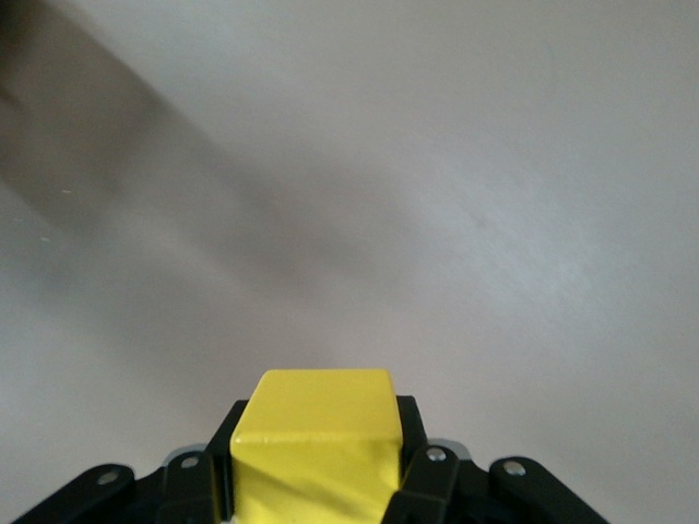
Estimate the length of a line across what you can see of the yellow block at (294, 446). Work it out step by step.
Real size ≈ 5.0 cm
Edges: (229, 446), (401, 446)
Size in the image = 401 - 229 = 172 px
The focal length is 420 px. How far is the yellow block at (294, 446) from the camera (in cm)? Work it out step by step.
Depth = focal length × real size / size in the image = 420 × 5.0 / 172 = 12.2 cm
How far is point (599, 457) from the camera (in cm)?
39.8
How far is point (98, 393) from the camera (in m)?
0.444
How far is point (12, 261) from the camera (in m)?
0.428
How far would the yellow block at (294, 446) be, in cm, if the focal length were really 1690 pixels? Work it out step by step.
Depth = focal length × real size / size in the image = 1690 × 5.0 / 172 = 49.1 cm
